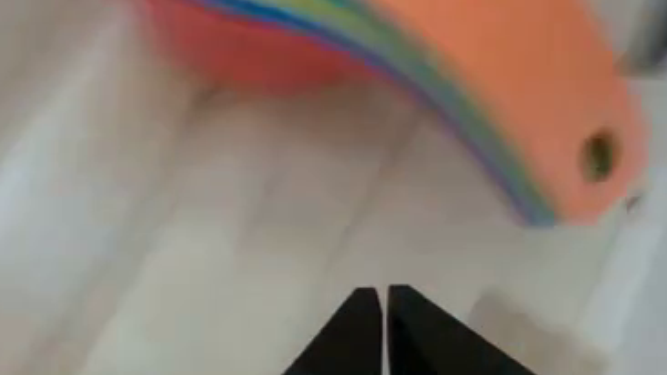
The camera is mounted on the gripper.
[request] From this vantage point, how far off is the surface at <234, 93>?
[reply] It's about 167 mm away.
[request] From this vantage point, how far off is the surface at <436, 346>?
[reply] It's about 79 mm away.
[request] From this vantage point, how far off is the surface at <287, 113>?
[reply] It's about 169 mm away.
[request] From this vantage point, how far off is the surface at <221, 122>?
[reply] It's about 164 mm away.
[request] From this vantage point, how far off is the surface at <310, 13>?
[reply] It's about 109 mm away.
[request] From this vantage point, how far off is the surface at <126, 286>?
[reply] It's about 151 mm away.
